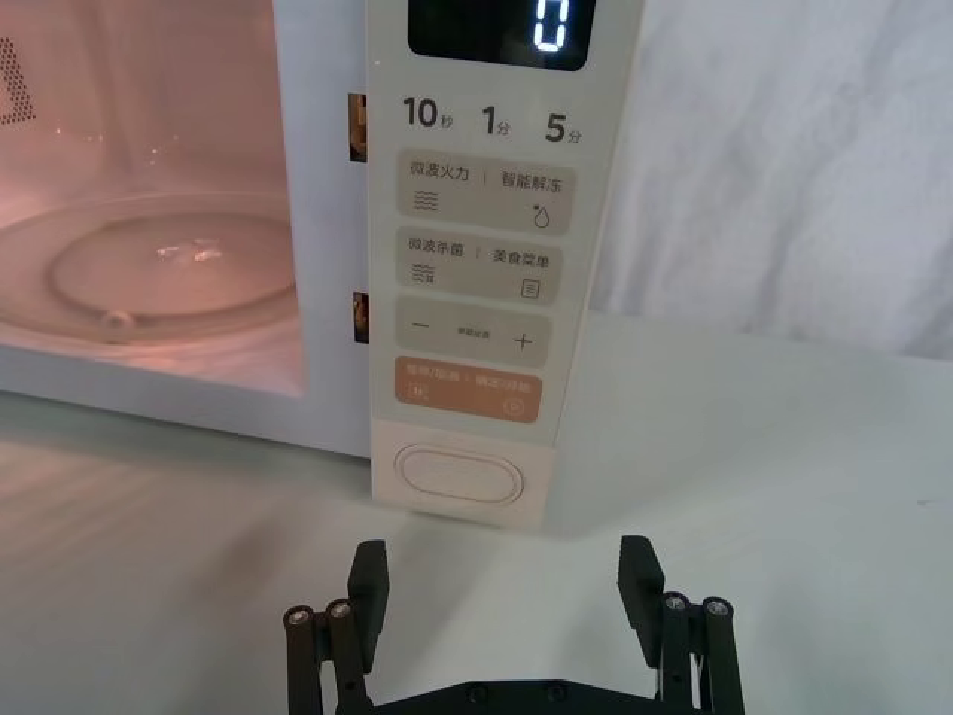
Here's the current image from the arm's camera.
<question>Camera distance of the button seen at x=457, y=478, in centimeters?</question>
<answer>about 26.3 centimeters</answer>
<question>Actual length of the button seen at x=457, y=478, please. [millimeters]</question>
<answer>about 58 millimeters</answer>
